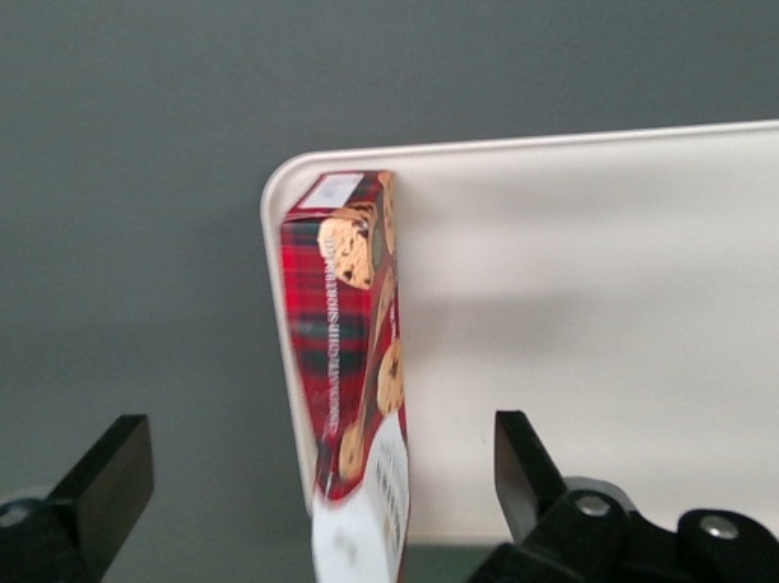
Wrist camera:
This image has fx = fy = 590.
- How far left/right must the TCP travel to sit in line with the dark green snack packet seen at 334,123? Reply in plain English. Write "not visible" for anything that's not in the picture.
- not visible
